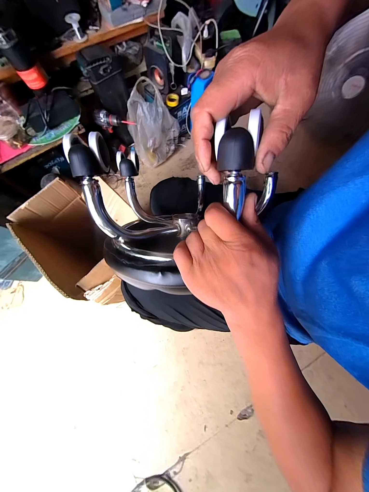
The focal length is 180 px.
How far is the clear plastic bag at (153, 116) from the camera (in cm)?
80.1
